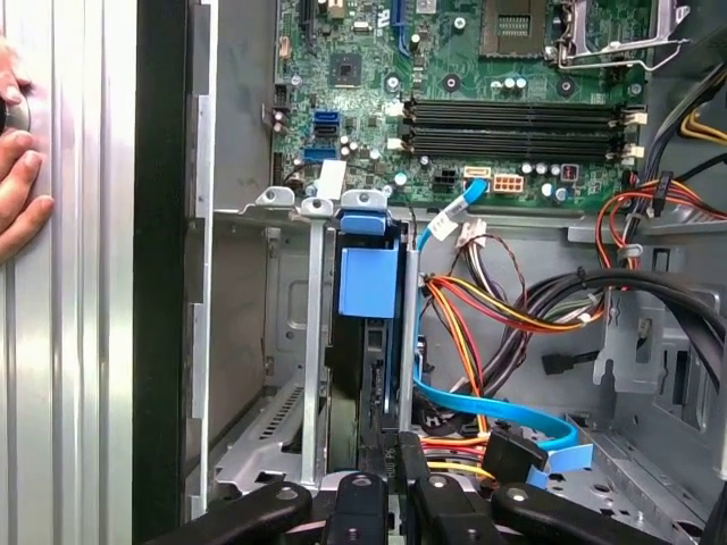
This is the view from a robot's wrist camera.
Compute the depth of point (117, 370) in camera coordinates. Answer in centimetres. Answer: 35.7 centimetres
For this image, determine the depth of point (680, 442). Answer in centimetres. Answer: 24.0 centimetres
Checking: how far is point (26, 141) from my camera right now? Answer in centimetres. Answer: 33.6 centimetres
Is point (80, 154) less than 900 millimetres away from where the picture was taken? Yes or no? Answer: Yes
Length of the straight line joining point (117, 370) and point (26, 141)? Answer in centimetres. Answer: 18.8 centimetres
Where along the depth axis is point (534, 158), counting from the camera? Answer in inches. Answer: 11.7 inches
